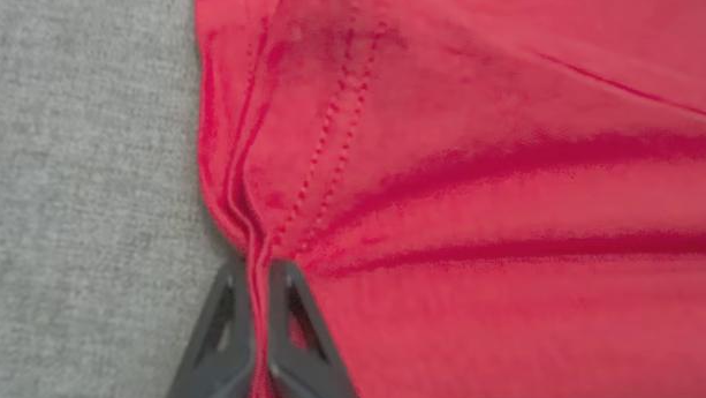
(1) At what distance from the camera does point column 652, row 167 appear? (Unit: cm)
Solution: 12.8 cm
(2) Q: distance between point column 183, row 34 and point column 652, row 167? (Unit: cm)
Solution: 10.3 cm
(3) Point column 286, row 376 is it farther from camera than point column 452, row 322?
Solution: No
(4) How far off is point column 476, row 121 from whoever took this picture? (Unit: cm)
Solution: 11.5 cm
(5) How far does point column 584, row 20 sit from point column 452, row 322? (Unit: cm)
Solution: 9.4 cm
